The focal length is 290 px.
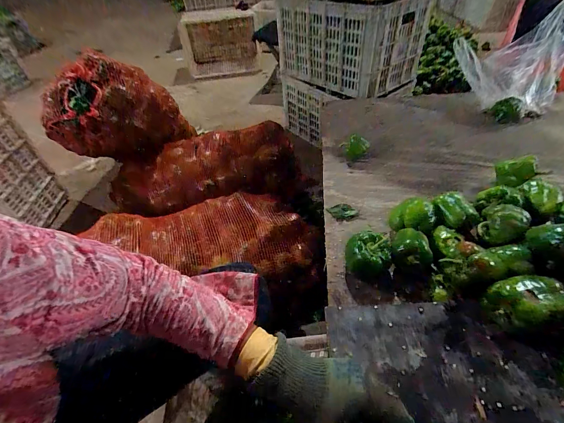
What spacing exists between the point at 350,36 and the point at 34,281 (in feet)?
3.59

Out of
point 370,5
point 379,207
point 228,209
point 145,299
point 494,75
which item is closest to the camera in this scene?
point 145,299

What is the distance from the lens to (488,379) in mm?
362

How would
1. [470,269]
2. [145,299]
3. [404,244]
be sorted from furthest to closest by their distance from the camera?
[404,244]
[470,269]
[145,299]

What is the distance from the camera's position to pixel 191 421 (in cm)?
49.9

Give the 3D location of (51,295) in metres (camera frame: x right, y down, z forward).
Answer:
(-0.173, 0.063, 0.216)

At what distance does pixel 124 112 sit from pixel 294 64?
2.522 feet

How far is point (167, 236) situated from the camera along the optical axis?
76.1 cm

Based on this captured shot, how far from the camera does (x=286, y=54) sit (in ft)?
4.24

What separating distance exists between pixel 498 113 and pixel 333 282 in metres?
0.74

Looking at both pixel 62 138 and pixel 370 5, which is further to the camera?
pixel 370 5

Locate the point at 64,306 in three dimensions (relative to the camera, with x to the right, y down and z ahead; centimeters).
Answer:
(-17.0, 7.4, 22.5)

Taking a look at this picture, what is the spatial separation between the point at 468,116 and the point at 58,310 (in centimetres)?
108.8

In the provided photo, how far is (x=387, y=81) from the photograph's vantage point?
1117mm

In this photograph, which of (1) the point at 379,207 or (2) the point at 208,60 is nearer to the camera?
(1) the point at 379,207

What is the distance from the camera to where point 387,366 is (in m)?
0.38

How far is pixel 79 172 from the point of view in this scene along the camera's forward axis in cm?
136.2

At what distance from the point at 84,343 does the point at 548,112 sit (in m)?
1.20

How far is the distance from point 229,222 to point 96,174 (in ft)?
3.20

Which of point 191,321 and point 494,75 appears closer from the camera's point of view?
point 191,321

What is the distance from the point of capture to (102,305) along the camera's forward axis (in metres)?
0.26

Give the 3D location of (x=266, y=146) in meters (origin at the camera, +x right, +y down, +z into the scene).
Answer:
(-0.053, -0.225, 1.001)

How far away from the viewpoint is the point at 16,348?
0.20 meters
